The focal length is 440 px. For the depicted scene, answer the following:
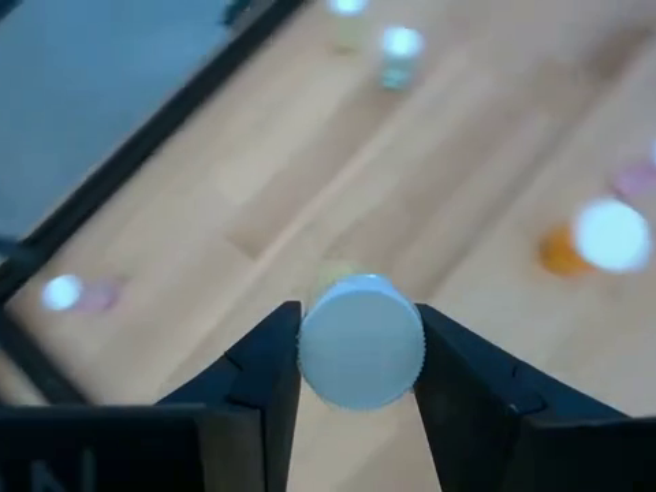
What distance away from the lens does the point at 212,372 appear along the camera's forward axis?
2.74 inches

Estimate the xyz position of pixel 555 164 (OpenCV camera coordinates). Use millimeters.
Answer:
(185, -66, 364)

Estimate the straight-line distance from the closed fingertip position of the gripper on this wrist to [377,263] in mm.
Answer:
290

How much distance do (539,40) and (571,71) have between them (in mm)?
44

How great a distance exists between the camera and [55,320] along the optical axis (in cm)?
39.4

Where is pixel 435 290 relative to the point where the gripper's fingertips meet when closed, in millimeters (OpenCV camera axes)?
(78, 16, 250)

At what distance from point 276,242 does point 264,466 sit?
0.339 metres

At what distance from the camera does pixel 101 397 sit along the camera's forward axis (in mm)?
381

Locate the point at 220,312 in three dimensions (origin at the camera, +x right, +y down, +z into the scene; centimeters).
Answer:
(-9.6, 5.9, 39.2)

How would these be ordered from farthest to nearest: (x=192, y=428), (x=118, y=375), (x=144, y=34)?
(x=144, y=34)
(x=118, y=375)
(x=192, y=428)

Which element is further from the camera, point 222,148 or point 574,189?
point 222,148

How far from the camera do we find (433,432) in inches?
3.75

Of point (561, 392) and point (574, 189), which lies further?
point (574, 189)

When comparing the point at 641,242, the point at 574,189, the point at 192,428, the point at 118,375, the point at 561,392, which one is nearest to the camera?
the point at 192,428

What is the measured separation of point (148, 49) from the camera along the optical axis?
124.6 centimetres

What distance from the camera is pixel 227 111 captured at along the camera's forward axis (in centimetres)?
42.5

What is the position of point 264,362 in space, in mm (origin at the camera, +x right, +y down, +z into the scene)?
(-11, 19, 73)

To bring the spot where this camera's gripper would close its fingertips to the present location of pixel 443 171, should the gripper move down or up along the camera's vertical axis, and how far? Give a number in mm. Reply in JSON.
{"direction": "up", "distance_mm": 89}

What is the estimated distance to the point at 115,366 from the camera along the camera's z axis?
1.265 ft

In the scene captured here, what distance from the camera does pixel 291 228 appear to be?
40.4cm

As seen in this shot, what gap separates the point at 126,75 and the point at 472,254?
1216 millimetres

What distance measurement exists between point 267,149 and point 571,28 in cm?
31.8

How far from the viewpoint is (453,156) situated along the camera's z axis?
16.26 inches

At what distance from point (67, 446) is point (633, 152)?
0.435 meters

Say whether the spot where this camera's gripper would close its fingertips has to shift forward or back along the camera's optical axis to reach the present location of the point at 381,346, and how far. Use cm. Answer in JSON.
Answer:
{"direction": "back", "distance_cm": 2.0}

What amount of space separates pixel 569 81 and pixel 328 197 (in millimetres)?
255

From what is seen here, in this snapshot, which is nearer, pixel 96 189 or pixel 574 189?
pixel 574 189
